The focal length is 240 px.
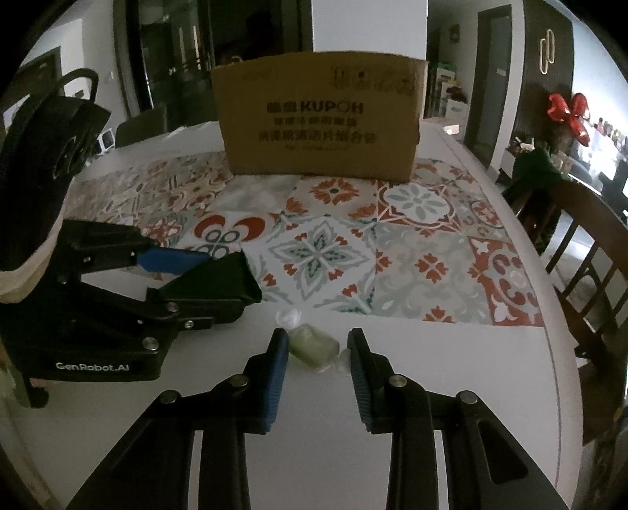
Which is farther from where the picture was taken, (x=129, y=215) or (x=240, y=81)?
(x=129, y=215)

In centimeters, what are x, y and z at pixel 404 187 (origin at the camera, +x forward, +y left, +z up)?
(25.7, -10.0, 9.6)

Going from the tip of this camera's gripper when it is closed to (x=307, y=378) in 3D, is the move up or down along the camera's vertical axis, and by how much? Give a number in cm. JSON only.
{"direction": "down", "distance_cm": 2.4}

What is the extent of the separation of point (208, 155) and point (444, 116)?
349.6 centimetres

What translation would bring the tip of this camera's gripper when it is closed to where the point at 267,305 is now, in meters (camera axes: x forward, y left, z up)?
(0.030, 0.035, 0.013)

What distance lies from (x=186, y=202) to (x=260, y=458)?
27.8 centimetres

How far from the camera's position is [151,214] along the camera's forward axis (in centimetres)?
25.2

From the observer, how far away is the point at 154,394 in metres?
0.11

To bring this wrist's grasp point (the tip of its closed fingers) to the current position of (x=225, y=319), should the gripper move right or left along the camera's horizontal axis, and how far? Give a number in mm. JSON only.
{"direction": "left", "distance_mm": 55}

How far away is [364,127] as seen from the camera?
21.7cm

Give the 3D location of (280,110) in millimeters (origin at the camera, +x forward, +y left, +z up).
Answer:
(216, 41, 172)

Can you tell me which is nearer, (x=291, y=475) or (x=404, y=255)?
(x=291, y=475)

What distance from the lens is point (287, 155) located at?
0.26 m

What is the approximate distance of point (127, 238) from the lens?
0.408 feet

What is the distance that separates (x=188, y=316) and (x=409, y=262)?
0.16 meters

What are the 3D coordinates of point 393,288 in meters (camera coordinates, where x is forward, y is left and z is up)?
(0.164, -0.053, -0.013)

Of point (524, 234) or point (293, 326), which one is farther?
point (524, 234)

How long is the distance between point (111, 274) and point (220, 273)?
0.517 feet

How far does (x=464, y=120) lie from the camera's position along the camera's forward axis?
2364 millimetres

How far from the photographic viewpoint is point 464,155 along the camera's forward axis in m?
0.34

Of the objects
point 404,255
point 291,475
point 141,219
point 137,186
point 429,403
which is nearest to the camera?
point 429,403

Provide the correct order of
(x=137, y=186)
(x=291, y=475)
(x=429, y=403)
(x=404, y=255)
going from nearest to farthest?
(x=429, y=403), (x=291, y=475), (x=404, y=255), (x=137, y=186)

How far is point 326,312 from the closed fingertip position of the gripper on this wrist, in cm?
2.8

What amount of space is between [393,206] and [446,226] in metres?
0.06

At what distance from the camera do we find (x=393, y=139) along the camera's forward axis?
221 millimetres

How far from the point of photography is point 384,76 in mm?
169

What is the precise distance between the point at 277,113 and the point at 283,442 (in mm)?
285
